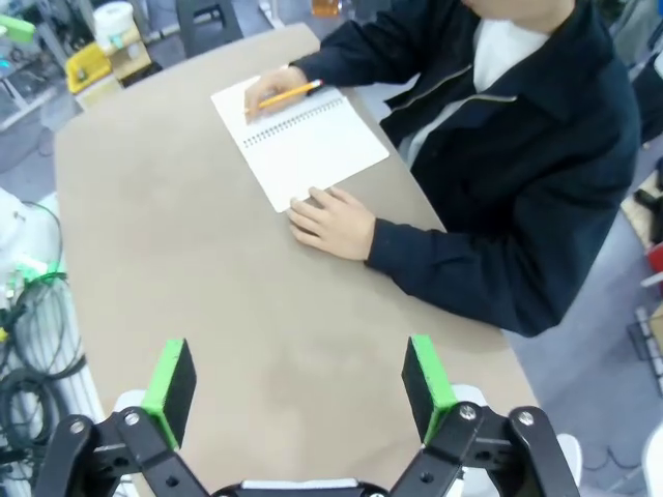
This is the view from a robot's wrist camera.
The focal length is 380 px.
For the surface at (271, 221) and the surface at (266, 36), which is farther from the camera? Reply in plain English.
The surface at (266, 36).
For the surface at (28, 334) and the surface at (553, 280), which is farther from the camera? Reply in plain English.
The surface at (28, 334).
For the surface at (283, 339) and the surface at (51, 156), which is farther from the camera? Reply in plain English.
The surface at (51, 156).
